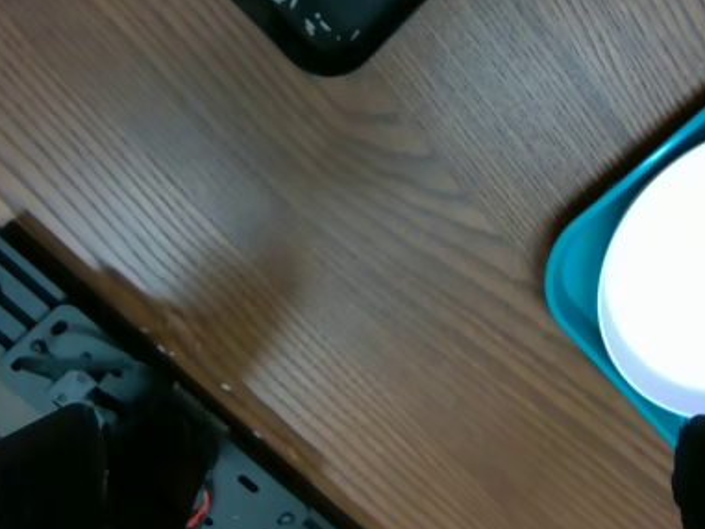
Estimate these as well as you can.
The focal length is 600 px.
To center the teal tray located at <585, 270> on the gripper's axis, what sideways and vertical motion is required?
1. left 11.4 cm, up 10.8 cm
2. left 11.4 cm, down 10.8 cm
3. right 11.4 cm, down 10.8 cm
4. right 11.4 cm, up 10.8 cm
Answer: 3
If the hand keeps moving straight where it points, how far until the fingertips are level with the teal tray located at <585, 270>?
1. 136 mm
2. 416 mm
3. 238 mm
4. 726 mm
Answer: 3
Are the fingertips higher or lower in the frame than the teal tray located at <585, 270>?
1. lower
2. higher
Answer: 1
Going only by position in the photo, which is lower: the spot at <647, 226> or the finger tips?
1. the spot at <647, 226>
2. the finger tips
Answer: 2
